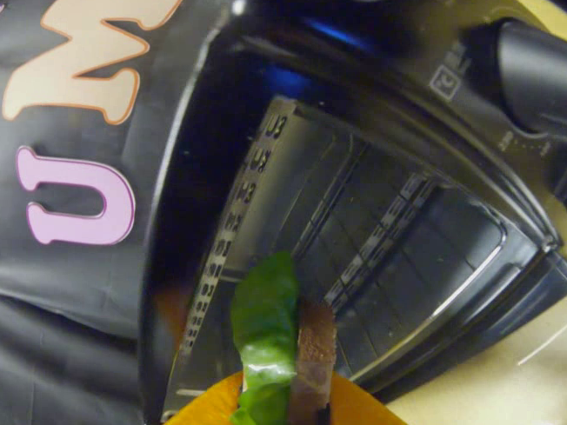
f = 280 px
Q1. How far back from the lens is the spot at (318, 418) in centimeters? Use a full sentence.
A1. As far as I can tell, the spot at (318, 418) is 7.3 centimetres from the camera.

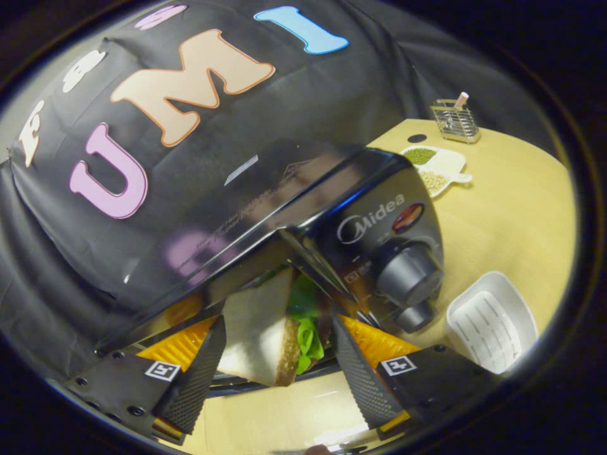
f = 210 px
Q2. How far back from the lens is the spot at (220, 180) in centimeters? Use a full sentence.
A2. As far as I can tell, the spot at (220, 180) is 49.9 centimetres from the camera.

